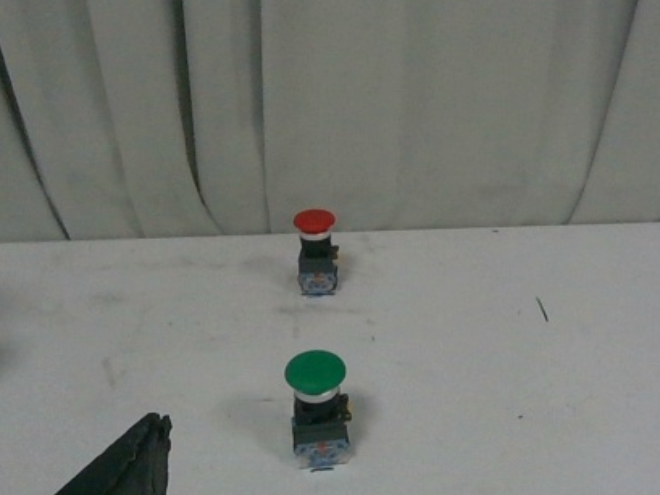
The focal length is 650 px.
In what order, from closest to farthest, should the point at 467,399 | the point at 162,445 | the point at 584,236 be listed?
the point at 162,445
the point at 467,399
the point at 584,236

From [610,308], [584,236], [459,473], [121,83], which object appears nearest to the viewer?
[459,473]

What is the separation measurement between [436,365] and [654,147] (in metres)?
0.334

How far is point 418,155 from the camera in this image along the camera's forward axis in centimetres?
65.2

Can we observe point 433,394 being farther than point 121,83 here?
No

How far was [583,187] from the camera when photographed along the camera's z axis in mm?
671

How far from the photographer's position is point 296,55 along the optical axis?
0.587 meters

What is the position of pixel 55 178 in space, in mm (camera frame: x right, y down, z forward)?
(-280, -71, 669)

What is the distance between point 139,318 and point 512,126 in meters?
0.399

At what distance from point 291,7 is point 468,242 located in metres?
0.294

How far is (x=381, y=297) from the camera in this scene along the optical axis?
59.6cm

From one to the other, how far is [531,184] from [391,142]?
0.157 metres

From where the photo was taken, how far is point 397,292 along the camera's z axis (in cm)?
60.3

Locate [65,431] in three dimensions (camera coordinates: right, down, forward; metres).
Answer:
(-0.191, 0.133, 0.466)

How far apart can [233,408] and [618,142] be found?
45.1cm

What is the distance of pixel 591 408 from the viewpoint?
1.499 ft

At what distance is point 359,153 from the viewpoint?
2.132 ft

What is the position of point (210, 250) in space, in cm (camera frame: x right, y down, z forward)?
(-12.6, 0.4, 68.9)

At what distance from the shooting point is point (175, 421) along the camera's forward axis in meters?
0.469

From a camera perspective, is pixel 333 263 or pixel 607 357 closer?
pixel 607 357

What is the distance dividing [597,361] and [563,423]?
3.18 inches

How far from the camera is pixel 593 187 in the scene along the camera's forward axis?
2.186 feet

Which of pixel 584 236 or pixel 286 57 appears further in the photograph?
pixel 584 236
